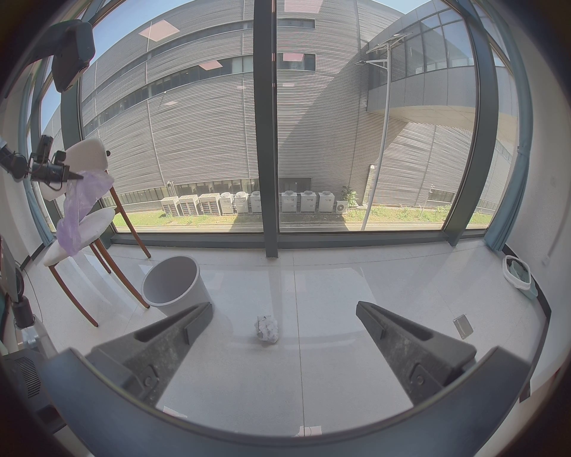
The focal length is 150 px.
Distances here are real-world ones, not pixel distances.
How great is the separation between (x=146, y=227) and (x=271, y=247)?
1.006 m

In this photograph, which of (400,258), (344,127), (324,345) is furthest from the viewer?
(400,258)

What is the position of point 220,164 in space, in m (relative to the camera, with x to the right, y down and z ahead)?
(-0.323, -0.330, 0.717)

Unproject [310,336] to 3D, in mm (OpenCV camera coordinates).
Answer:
(95, 391, 493)

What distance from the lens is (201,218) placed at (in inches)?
35.13

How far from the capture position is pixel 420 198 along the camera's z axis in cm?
80.4

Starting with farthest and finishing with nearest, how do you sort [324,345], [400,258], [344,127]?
[400,258], [344,127], [324,345]

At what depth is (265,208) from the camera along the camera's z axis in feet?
2.202

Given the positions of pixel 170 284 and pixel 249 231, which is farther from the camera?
pixel 249 231

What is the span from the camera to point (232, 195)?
31.92 inches

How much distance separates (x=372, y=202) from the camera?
2.731 feet

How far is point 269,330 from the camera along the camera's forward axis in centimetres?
47.1

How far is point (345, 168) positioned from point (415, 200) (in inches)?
22.21

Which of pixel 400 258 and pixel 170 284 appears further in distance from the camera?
pixel 400 258

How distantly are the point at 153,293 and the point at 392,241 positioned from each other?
127.9 centimetres

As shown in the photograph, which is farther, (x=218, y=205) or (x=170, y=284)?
(x=218, y=205)

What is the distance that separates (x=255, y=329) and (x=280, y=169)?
0.717m

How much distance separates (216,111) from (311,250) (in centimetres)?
87.5

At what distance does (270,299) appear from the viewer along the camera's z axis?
2.057ft

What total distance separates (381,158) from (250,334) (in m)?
1.009

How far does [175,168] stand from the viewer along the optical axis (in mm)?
719

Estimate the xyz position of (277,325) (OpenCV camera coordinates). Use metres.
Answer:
(-0.027, 0.351, 0.506)

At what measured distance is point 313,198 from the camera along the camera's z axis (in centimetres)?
82.9
